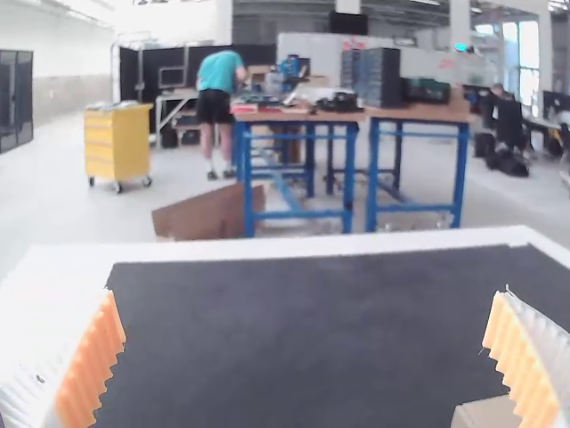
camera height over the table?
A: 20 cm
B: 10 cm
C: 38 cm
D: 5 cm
C
